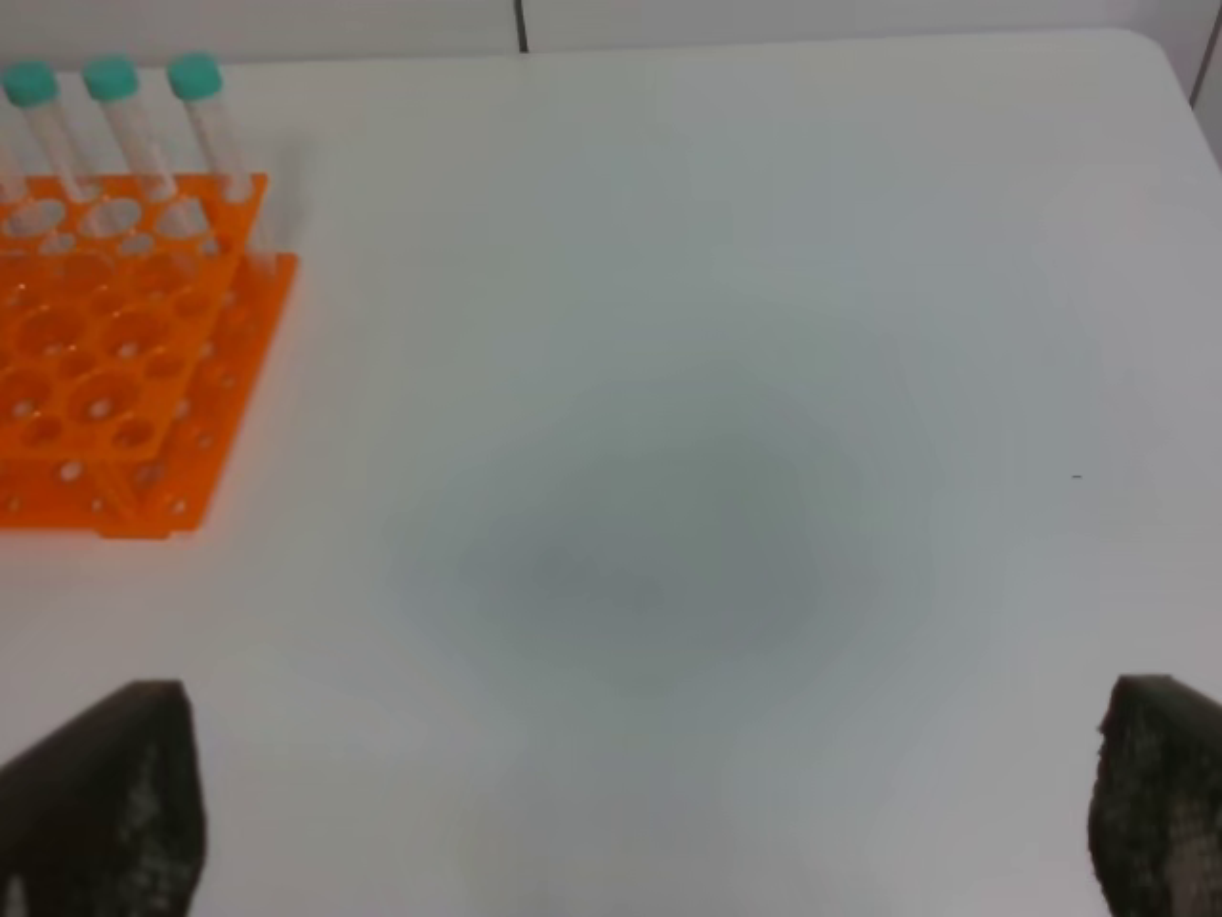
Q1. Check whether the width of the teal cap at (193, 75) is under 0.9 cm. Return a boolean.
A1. False

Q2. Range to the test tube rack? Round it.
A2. It's about 47 cm away.

